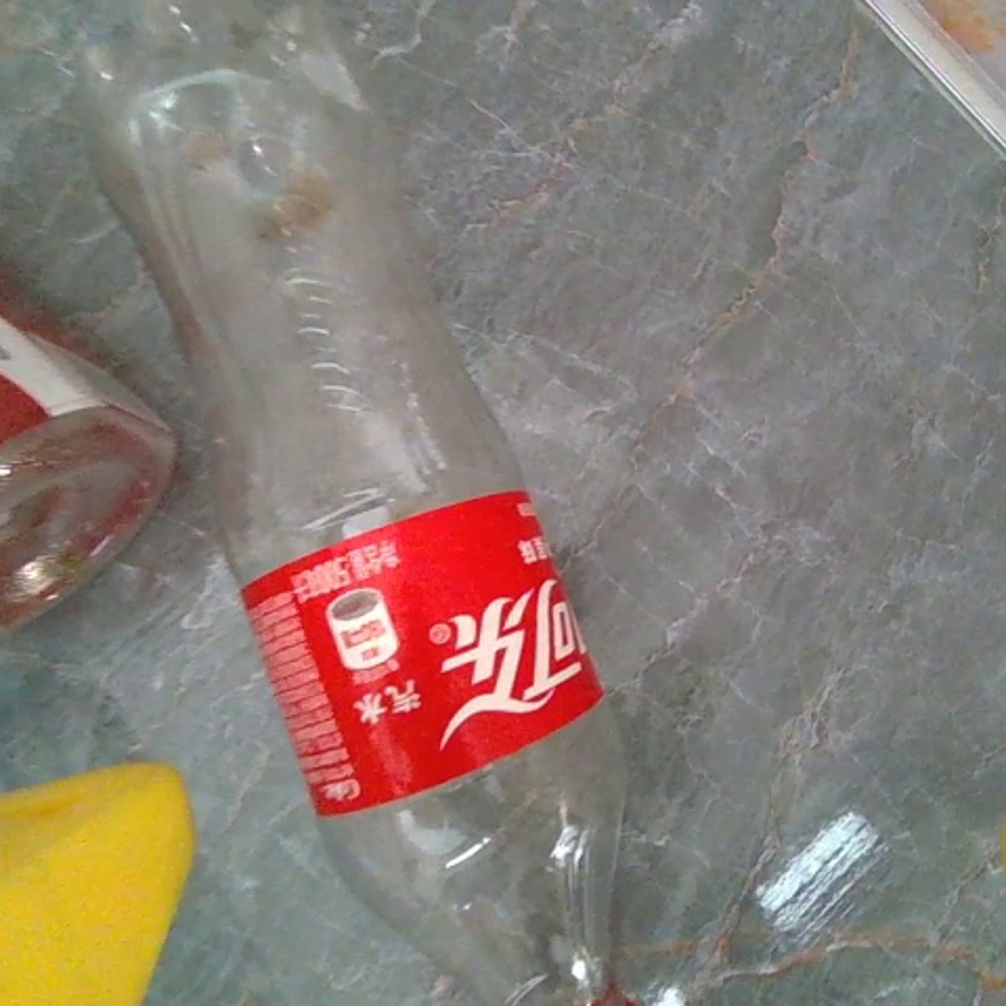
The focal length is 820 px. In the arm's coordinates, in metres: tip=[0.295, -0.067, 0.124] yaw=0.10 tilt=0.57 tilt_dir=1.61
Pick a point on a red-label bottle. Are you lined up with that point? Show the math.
Red-label bottle: at (422, 671)
Going straight down, the gripper lands at: (586, 721)
Offset right in the picture ≈ -0.028 m
Offset up in the picture ≈ 0.010 m
Picture right, in the arm's axes = (cos(yaw), sin(yaw)) = (cos(0.10), sin(0.10)) = (0.995, 0.100)
Picture up, in the arm's axes = (-sin(yaw), cos(yaw)) = (-0.100, 0.995)
Move = offset right * picture right + offset up * picture up = -0.028 * (0.995, 0.100) + 0.010 * (-0.100, 0.995) = (-0.029, 0.007) m
New position = tip + move = (0.295, -0.067) + (-0.029, 0.007) = (0.266, -0.060) m
Length of the move = sqrt((-0.029)^2 + 0.007^2) = 0.030 m
Lined up (within 0.02 m)? 0.030 >= 0.02, so no
